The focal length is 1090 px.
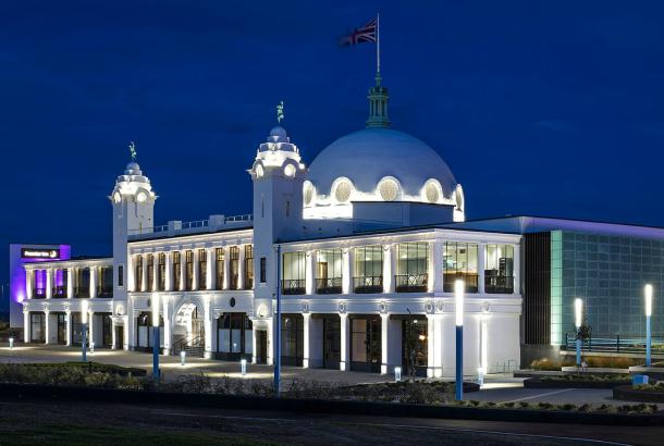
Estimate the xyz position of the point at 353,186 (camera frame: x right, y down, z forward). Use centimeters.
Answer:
(155, -266, 7912)

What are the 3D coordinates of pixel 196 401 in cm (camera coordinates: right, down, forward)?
(-481, 636, 3856)

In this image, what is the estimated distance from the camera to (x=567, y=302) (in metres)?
63.9

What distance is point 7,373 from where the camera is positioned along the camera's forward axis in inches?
1844

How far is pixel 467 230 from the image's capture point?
6284cm

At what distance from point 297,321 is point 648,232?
23764 millimetres

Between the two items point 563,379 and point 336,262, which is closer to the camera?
point 563,379

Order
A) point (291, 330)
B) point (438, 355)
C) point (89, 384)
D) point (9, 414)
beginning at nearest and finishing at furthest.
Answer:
point (9, 414) < point (89, 384) < point (438, 355) < point (291, 330)

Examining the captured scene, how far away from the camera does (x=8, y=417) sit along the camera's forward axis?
29.2 metres

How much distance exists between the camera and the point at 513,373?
60.5 m

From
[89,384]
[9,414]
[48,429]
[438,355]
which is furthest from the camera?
[438,355]

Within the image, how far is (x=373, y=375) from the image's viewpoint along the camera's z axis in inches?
2450

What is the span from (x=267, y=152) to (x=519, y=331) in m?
22.3

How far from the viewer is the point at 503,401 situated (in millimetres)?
41344

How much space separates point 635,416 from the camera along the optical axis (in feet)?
100

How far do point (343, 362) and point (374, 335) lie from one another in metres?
2.85

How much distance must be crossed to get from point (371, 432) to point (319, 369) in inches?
1618

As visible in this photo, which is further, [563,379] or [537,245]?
[537,245]

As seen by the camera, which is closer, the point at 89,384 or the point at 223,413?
the point at 223,413

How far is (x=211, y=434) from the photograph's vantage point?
1025 inches

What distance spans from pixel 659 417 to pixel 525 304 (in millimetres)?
34870

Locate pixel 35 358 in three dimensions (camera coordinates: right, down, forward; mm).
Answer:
(-21359, 9758, 78188)

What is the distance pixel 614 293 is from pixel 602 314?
1.77 m
